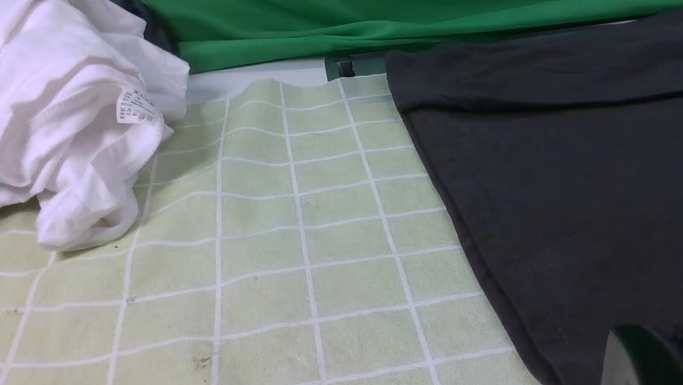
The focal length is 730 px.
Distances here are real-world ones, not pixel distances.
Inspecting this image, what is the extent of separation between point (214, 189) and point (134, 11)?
0.202 meters

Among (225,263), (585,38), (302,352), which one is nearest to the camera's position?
(302,352)

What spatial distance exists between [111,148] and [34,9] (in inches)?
4.64

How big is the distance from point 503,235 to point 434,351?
0.289ft

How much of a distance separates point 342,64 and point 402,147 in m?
0.150

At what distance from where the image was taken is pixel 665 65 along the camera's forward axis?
544 millimetres

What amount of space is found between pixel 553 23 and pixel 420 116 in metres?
0.195

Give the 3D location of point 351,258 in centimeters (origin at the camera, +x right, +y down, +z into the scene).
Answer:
(0.5, 3.5, 39.0)

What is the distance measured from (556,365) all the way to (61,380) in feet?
0.720

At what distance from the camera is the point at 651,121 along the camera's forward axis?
476 millimetres

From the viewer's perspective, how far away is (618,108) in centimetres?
49.7

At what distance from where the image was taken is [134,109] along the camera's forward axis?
449 millimetres

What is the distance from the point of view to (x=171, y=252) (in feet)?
1.346

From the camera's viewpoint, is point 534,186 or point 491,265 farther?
point 534,186

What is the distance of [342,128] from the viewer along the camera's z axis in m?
0.518

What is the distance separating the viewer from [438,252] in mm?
387

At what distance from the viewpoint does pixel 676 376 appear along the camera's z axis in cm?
9.5

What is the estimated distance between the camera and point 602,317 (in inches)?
12.96

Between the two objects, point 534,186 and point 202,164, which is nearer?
point 534,186

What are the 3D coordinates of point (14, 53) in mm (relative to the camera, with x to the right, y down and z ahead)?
(-199, -84, 458)

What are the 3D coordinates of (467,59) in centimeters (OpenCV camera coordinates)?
(9.9, -10.4, 56.9)

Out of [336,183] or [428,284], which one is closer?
[428,284]

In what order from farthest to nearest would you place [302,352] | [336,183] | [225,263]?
[336,183] > [225,263] > [302,352]
